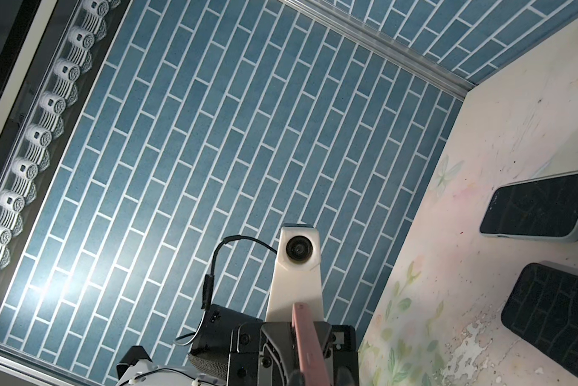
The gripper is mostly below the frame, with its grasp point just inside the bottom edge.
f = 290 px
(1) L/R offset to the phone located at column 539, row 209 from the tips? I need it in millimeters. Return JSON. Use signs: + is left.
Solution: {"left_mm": -264}
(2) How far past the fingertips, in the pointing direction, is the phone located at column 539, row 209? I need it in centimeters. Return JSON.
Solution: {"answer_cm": 24.4}
